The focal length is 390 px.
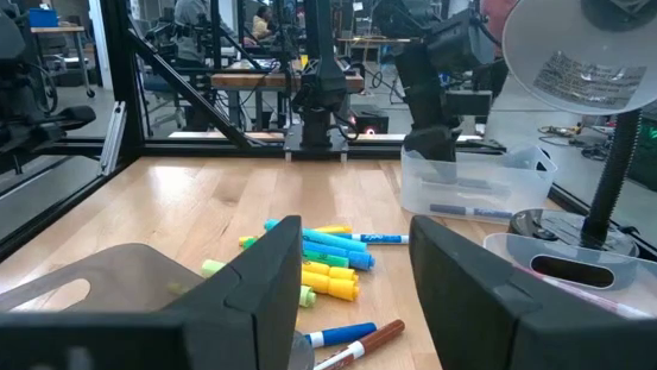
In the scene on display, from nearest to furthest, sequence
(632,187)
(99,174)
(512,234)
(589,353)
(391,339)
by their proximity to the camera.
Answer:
(589,353)
(391,339)
(512,234)
(99,174)
(632,187)

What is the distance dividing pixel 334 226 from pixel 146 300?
0.243m

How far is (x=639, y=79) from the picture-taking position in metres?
0.325

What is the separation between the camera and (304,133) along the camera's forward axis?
31.27 inches

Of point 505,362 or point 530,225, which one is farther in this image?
point 530,225

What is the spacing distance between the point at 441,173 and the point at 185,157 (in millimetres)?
538

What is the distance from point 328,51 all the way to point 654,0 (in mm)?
483

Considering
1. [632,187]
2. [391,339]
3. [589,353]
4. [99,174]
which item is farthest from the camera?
[632,187]

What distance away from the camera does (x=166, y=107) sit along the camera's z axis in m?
1.004

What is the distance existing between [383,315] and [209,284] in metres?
0.325

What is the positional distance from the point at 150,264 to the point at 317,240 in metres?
0.192

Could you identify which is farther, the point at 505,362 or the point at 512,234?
the point at 512,234

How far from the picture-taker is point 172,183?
67.9cm

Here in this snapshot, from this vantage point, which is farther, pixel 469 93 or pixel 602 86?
pixel 469 93

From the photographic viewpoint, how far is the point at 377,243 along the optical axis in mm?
489

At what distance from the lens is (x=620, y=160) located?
427 mm

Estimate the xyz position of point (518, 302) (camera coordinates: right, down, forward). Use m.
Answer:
(0.030, 0.019, 0.062)

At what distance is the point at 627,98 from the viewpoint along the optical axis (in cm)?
33.7

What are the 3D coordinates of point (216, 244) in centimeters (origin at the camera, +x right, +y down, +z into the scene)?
(-14.2, 7.5, 48.9)

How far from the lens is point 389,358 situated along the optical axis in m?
0.320

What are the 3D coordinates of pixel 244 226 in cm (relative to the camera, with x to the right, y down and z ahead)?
(-11.7, 5.7, 53.4)

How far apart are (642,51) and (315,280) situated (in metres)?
0.347

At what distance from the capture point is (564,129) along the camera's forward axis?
12.132 feet
